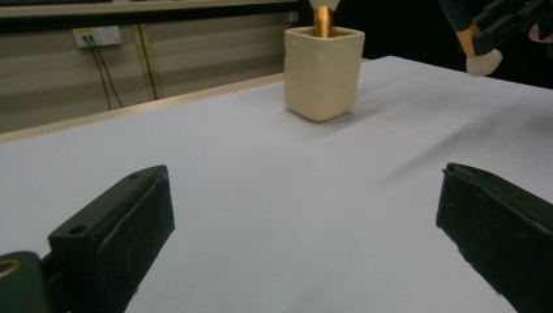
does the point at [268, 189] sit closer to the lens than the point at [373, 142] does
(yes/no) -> yes
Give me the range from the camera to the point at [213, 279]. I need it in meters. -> 0.188
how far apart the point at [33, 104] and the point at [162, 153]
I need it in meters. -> 1.248
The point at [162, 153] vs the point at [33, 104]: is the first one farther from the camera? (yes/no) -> no
